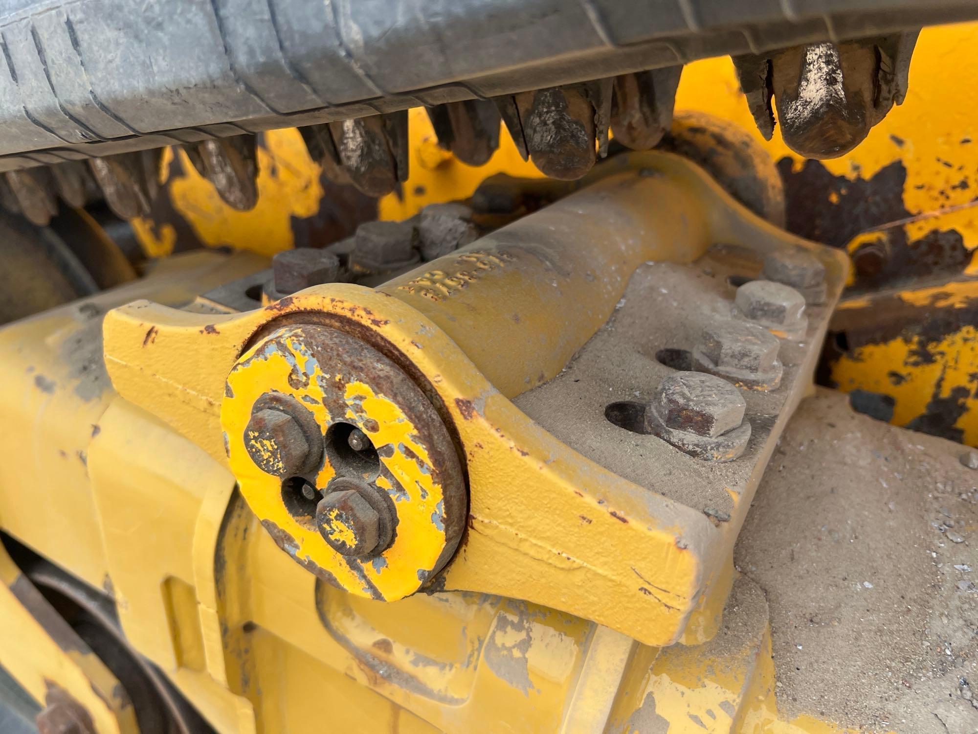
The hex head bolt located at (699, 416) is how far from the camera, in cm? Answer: Along the camera's viewing axis, the hex head bolt located at (699, 416) is 43.3 cm out.
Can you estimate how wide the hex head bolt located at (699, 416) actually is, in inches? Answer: The real-world width of the hex head bolt located at (699, 416) is close to 1.8 in.
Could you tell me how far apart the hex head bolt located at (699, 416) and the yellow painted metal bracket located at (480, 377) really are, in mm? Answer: As the crow flies, the hex head bolt located at (699, 416) to the yellow painted metal bracket located at (480, 377) is 102 mm.
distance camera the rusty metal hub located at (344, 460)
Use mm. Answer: In camera coordinates, the rusty metal hub located at (344, 460) has a depth of 419 mm.
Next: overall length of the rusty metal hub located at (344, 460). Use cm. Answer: Lengthwise, the rusty metal hub located at (344, 460) comes in at around 12.1 cm.
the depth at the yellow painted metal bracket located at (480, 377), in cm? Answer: From the viewpoint of this photo, the yellow painted metal bracket located at (480, 377) is 40.7 cm away.
